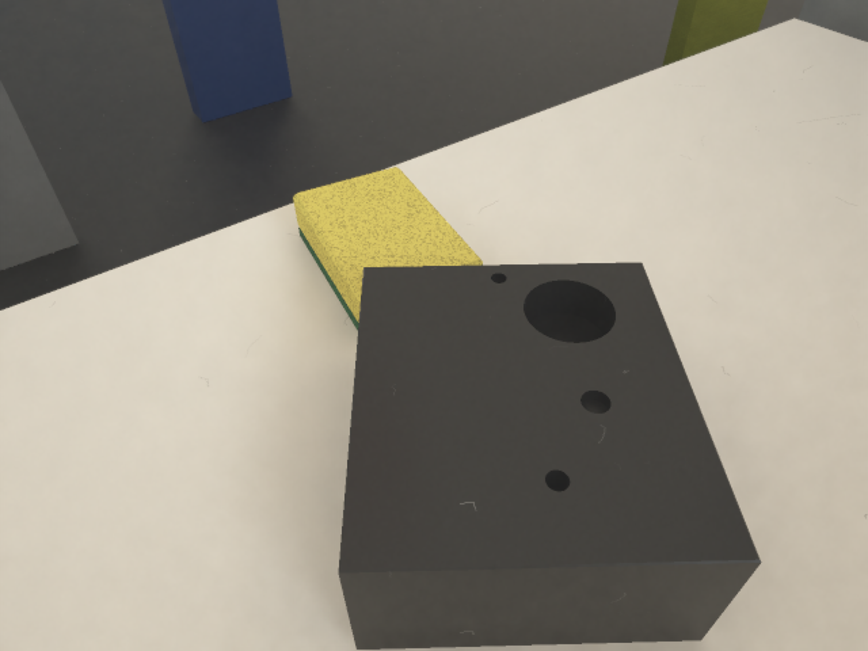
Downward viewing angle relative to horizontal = 45°
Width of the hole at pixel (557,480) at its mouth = 0.007 metres
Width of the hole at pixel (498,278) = 0.006 metres
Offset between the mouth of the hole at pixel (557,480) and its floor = 0.008 metres
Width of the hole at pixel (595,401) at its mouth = 0.009 metres
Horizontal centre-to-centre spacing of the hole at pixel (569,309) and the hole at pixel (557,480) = 0.067 metres
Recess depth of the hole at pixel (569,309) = 0.016 metres
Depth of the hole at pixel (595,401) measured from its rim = 0.004 metres
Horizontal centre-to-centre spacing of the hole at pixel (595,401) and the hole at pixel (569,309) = 0.039 metres
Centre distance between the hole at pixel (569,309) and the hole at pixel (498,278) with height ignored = 0.028 metres
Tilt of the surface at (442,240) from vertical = 90°
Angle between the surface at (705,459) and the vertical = 90°
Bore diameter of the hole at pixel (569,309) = 0.031 metres
